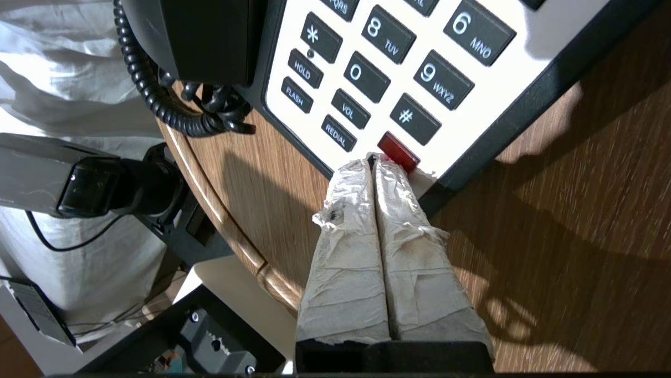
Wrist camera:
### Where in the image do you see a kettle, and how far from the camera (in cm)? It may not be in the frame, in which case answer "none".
none

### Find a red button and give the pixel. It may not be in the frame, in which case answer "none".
[398, 150]

